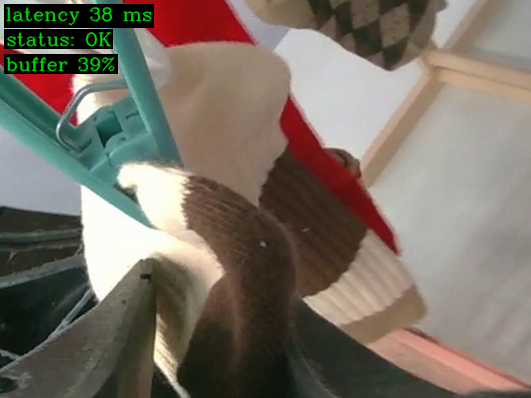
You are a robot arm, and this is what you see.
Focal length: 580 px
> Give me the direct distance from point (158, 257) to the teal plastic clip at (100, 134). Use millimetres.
31 millimetres
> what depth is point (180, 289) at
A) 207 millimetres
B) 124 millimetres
B) 124 millimetres
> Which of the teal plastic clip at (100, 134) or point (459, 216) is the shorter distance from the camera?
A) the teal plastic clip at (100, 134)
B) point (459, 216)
A) the teal plastic clip at (100, 134)
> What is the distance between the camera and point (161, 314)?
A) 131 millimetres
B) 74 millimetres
A) 131 millimetres
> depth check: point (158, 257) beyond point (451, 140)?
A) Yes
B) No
B) No
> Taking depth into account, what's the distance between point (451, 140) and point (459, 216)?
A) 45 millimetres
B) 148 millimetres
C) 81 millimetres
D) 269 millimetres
C) 81 millimetres
